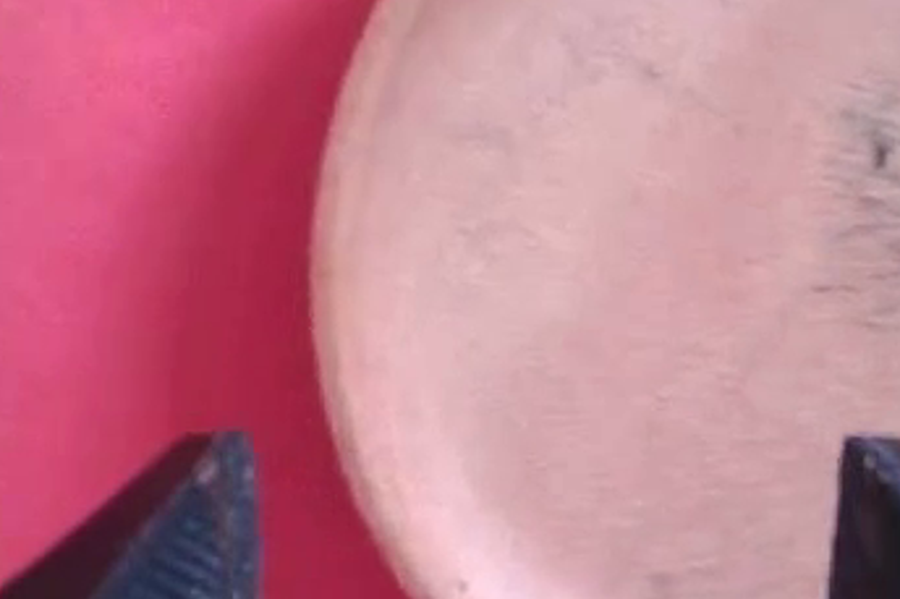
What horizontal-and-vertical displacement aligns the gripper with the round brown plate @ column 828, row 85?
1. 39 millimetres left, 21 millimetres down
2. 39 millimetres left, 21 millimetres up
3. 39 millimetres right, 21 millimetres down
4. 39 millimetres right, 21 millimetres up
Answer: 4
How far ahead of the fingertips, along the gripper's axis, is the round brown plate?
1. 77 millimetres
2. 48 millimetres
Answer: 1
